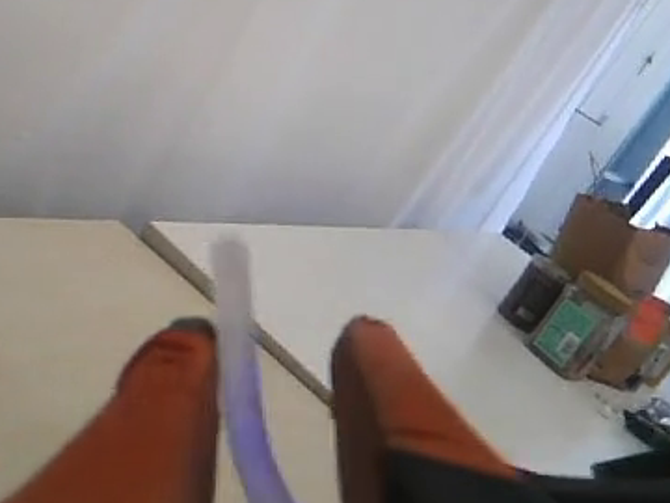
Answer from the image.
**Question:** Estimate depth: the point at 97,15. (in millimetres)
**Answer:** 1036 millimetres.

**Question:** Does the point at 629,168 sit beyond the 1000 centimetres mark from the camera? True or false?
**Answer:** False.

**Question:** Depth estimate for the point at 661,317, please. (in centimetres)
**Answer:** 184.0 centimetres.

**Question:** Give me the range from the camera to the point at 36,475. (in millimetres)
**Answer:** 80 millimetres.

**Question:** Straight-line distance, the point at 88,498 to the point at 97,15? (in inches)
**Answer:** 40.7 inches.

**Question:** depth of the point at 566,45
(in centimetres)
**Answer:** 233.6 centimetres.

